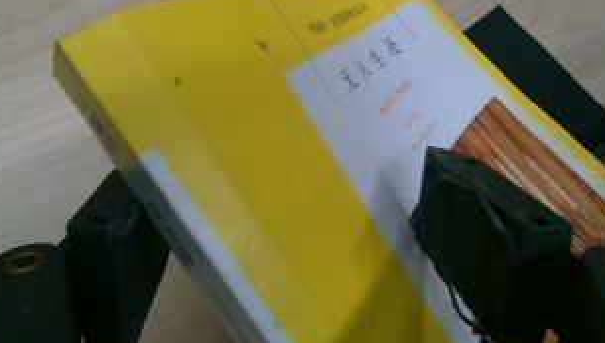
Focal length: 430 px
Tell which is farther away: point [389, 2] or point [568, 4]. Point [568, 4]
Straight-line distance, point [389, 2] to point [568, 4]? 19.6 cm
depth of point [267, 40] 9.7 cm
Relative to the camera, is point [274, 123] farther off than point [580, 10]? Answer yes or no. No
